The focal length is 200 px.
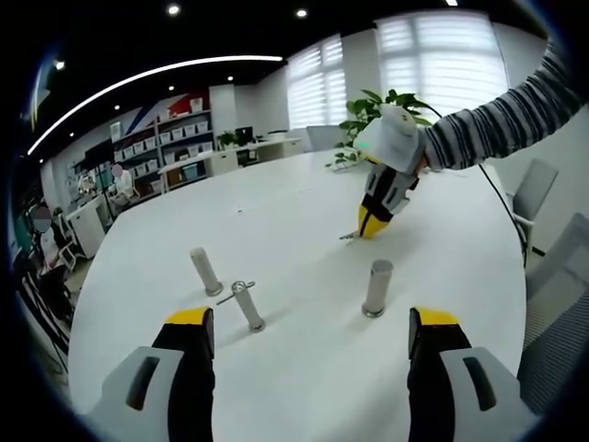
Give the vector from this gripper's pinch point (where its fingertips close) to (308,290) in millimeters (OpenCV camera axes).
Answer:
(-1, 20, 111)

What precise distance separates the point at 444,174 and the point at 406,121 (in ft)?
2.414

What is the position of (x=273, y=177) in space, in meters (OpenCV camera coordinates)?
(-0.128, -0.186, 0.734)

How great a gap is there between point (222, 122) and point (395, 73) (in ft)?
13.793

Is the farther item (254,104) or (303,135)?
(254,104)

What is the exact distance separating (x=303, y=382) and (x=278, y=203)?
404 mm

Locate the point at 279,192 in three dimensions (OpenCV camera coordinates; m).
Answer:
(-0.080, -0.094, 0.557)

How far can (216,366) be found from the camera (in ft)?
0.447

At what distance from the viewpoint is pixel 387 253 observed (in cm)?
27.4

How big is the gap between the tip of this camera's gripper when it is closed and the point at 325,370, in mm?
73

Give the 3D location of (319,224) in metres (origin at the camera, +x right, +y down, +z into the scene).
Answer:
(0.025, -0.002, 0.372)

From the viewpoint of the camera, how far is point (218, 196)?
591 mm

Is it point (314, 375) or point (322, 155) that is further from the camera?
point (322, 155)

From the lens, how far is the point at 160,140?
3.369 meters

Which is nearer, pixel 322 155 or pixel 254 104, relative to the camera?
pixel 322 155

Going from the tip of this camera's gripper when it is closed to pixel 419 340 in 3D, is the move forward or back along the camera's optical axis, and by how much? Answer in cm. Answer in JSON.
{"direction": "back", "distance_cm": 4.3}

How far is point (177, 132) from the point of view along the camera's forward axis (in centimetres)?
355.1

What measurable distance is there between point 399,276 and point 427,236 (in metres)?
0.127

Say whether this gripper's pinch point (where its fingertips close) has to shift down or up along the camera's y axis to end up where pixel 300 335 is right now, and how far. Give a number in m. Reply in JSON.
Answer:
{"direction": "down", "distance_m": 0.051}

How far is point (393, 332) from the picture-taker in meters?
0.161

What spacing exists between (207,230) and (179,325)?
0.345m

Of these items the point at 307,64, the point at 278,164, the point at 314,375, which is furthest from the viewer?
the point at 307,64

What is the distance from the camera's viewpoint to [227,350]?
155mm

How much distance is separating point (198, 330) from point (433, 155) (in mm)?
300

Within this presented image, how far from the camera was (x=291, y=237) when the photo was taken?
33.8 centimetres

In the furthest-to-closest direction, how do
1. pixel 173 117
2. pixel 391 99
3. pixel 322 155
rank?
pixel 173 117 > pixel 322 155 > pixel 391 99

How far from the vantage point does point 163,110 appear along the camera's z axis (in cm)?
329.4
